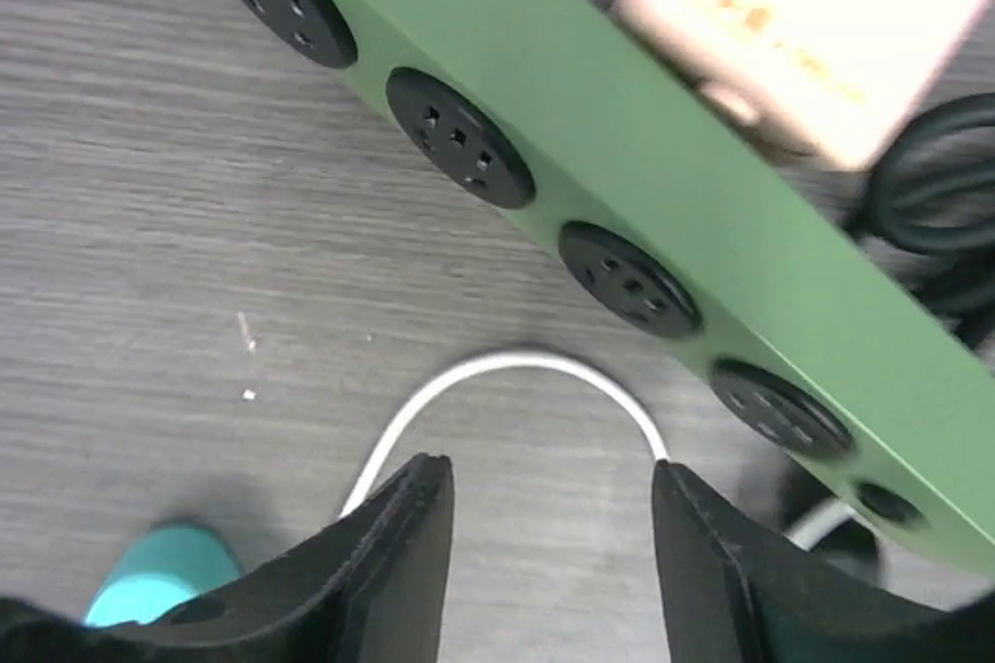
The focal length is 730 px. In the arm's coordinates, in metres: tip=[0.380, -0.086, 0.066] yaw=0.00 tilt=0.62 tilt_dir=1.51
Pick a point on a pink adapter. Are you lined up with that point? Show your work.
Pink adapter: pixel (818, 27)
Spot straight below the gripper: (545, 398)
Gap right in the picture ≈ 0.046 m
Gap up in the picture ≈ 0.083 m
Picture right, in the arm's axes = (cos(yaw), sin(yaw)) = (cos(0.00), sin(0.00)) = (1.000, 0.000)
Picture up, in the arm's axes = (-sin(yaw), cos(yaw)) = (0.000, 1.000)
Move = gap right * picture right + gap up * picture up = 0.046 * (1.000, 0.000) + 0.083 * (0.000, 1.000) = (0.046, 0.083) m
Goal = tip + move = (0.380, -0.086) + (0.046, 0.083) = (0.426, -0.003) m
Length of the move = sqrt(0.046^2 + 0.083^2) = 0.095 m
Lined up (within 0.02 m)? 0.095 >= 0.02, so no
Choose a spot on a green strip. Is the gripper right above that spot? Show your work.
Green strip: pixel (660, 250)
Spot straight below the gripper: (545, 398)
Gap right in the picture ≈ 0.020 m
Gap up in the picture ≈ 0.045 m
Picture right, in the arm's axes = (cos(yaw), sin(yaw)) = (cos(0.00), sin(0.00)) = (1.000, 0.000)
Picture up, in the arm's axes = (-sin(yaw), cos(yaw)) = (0.000, 1.000)
Move = gap right * picture right + gap up * picture up = 0.020 * (1.000, 0.000) + 0.045 * (0.000, 1.000) = (0.020, 0.045) m
Goal = tip + move = (0.380, -0.086) + (0.020, 0.045) = (0.400, -0.041) m
Length of the move = sqrt(0.020^2 + 0.045^2) = 0.049 m
Lined up (within 0.02 m)? 0.049 >= 0.02, so no
